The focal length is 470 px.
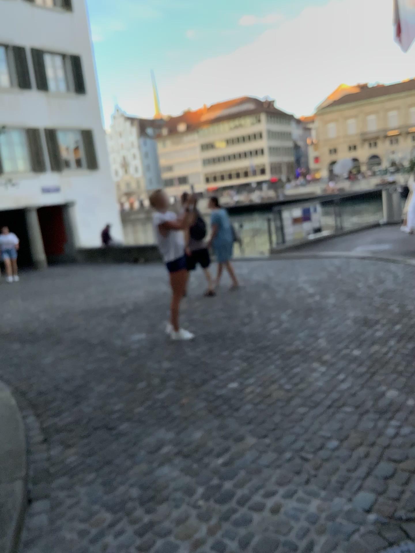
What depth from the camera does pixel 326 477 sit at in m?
2.40

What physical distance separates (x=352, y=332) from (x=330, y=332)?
216 mm

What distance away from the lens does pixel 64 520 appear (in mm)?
2326

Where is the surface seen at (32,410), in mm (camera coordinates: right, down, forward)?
(-1421, 1143, 3822)

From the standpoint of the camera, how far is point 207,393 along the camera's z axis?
370 centimetres

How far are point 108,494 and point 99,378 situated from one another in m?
1.95

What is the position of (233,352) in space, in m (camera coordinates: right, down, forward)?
(0.27, 0.82, 4.67)

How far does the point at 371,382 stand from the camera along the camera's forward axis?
3555mm

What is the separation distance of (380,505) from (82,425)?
6.96 ft

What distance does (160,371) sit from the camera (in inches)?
172

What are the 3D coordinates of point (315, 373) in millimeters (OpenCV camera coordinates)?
(895, 848, 3842)

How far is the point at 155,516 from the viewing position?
225 centimetres

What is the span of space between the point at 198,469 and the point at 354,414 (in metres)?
1.11

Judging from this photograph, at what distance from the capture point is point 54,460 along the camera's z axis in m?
2.96

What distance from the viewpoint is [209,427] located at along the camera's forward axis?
3.11 meters

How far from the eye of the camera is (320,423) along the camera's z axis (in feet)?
9.82
